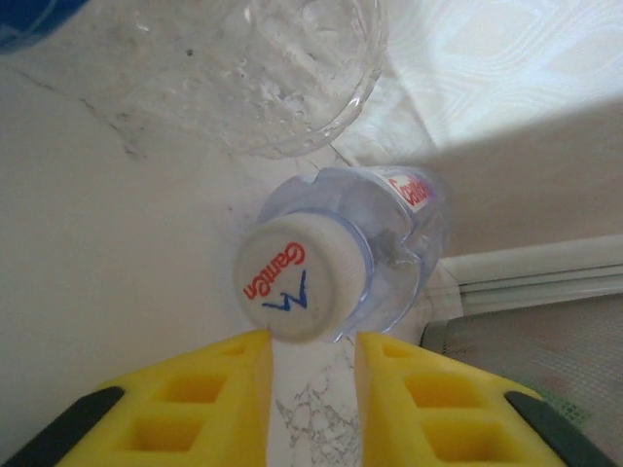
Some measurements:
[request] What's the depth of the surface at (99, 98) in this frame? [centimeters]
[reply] Roughly 9 centimeters.
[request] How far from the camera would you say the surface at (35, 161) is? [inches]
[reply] Roughly 3 inches.
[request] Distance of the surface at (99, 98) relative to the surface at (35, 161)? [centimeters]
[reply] Roughly 2 centimeters.
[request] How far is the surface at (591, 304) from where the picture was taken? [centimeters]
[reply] Roughly 28 centimeters.
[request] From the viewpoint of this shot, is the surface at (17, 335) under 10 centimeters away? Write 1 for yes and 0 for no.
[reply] 1
